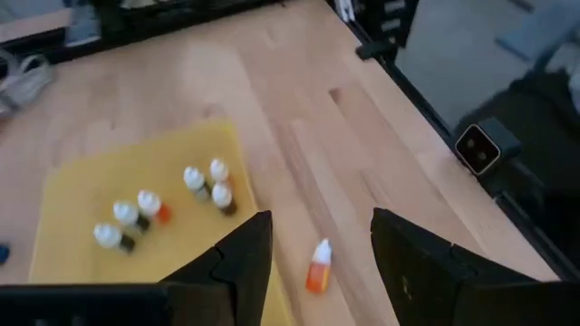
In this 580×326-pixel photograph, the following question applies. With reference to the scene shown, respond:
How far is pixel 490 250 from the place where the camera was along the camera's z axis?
269 millimetres

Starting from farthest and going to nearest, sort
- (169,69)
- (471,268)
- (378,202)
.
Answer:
(169,69), (378,202), (471,268)

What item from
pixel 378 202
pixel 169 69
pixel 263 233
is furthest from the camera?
pixel 169 69

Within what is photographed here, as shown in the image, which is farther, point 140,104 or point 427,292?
point 140,104

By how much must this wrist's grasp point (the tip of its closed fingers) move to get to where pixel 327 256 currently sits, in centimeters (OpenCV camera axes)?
(2.2, 6.3, 15.6)

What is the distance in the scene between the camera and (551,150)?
0.312m

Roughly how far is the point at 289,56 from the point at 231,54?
3.37 inches

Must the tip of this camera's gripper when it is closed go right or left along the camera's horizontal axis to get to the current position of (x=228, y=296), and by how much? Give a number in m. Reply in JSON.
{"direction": "left", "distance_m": 0.023}

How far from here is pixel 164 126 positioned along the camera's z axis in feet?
1.201

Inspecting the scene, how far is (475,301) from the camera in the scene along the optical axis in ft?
0.175

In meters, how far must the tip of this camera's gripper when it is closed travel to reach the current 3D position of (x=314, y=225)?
0.186

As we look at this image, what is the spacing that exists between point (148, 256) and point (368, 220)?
8.62 inches

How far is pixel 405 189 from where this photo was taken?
303 mm

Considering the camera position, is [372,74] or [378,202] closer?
[378,202]

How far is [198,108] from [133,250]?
0.185 m

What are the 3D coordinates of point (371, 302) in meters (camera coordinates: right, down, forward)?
(0.068, 0.118, 0.253)

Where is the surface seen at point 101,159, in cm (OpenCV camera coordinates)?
(-22.4, -0.8, 34.3)

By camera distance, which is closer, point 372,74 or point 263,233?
point 263,233

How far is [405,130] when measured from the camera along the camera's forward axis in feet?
1.110

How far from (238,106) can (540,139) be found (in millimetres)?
351

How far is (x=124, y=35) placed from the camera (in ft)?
1.470

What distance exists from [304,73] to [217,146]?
0.504ft

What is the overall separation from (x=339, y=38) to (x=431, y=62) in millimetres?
134

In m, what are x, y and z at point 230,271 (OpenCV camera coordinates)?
(-0.013, 0.023, 0.063)

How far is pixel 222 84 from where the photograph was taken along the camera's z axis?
0.396 meters

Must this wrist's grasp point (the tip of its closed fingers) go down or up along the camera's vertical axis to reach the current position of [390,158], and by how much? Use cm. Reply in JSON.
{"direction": "up", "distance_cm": 2.8}

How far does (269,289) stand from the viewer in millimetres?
263
